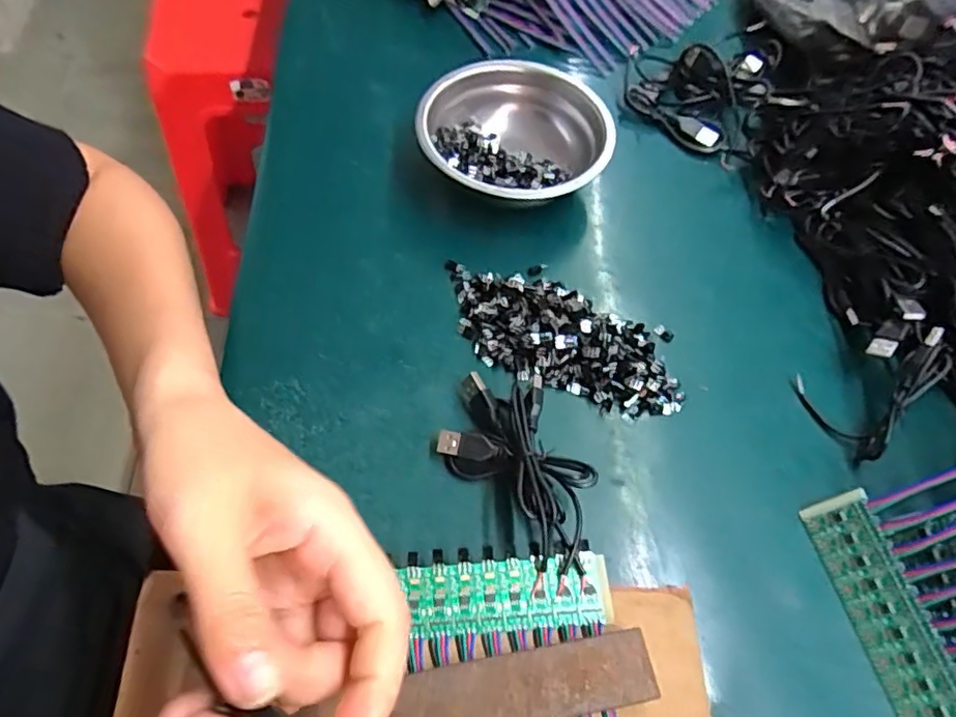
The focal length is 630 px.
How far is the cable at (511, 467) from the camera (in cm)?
33.0
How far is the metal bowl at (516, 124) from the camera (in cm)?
42.7
